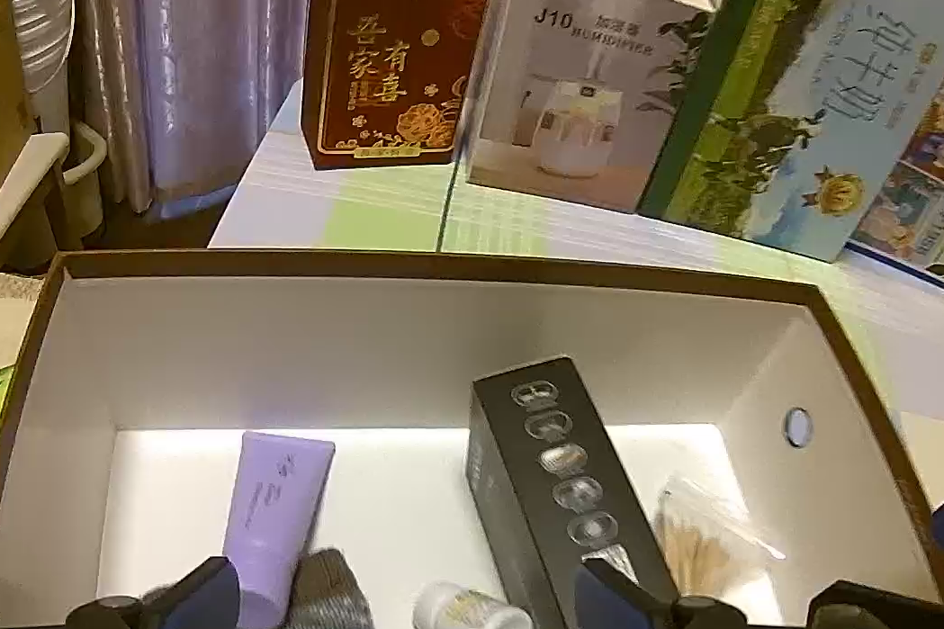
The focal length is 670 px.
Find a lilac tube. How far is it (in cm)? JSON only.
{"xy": [283, 470], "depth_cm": 29.2}
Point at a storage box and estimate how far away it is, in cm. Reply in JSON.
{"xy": [133, 397], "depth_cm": 28.9}
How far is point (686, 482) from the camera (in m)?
0.34
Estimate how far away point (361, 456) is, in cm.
32.3
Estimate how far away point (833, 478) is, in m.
0.27
